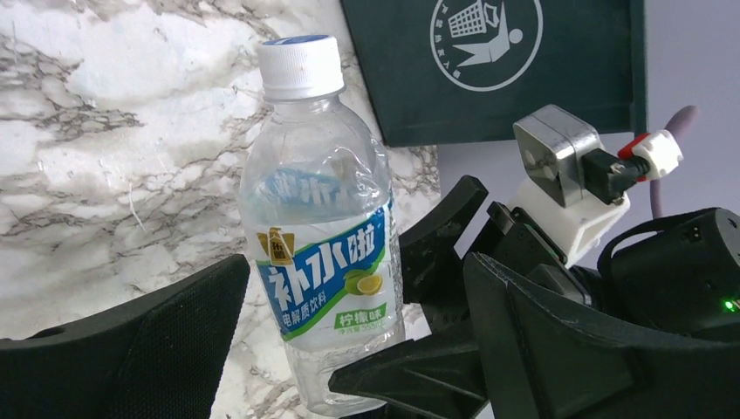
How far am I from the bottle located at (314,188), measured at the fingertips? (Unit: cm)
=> Measured from the fingertips, the bottle located at (314,188) is 3.3 cm away.
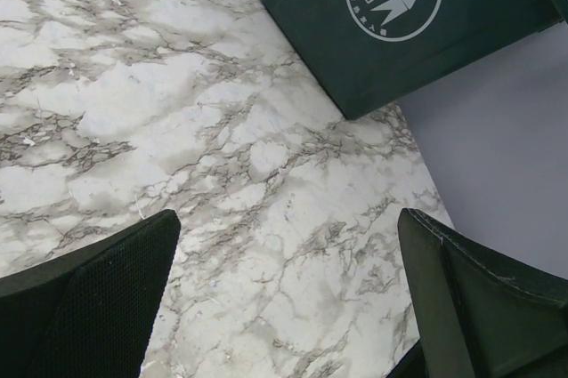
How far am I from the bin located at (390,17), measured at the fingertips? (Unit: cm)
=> Measured from the fingertips, the bin located at (390,17) is 43.9 cm away.
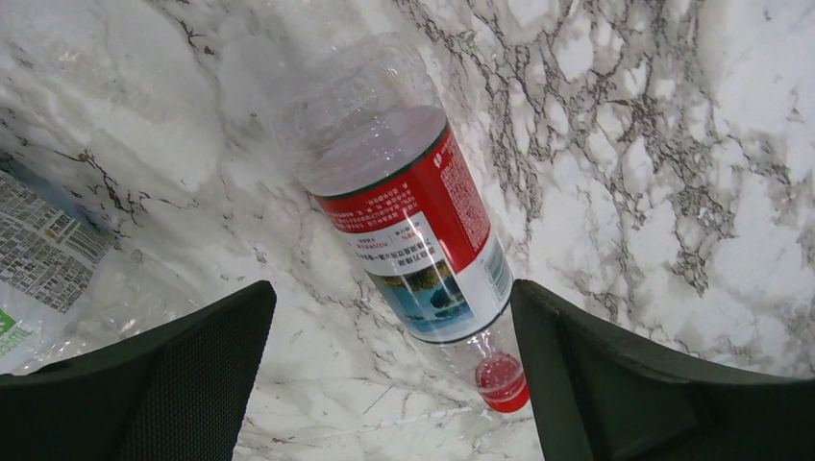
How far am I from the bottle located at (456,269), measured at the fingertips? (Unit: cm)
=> Measured from the fingertips, the bottle located at (456,269) is 3.4 cm away.
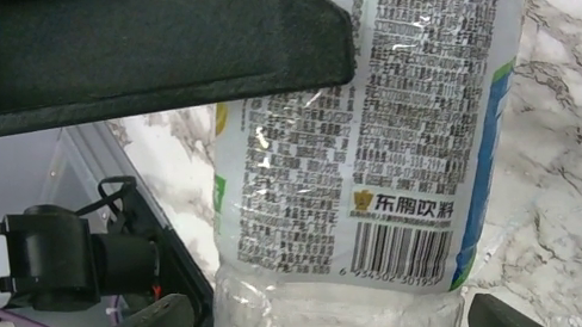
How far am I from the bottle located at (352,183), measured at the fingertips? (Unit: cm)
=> Measured from the fingertips, the bottle located at (352,183) is 5.4 cm away.
